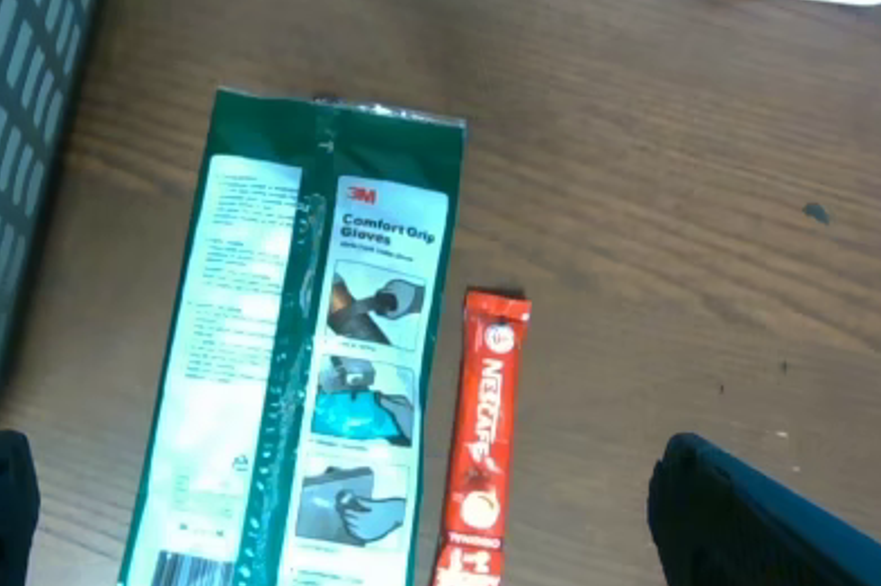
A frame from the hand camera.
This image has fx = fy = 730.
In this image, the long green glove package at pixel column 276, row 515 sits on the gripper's left.
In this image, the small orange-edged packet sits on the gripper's right.
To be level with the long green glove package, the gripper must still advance 6.9 in.
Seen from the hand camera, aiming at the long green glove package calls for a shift down.
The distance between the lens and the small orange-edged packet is 14.2 in.
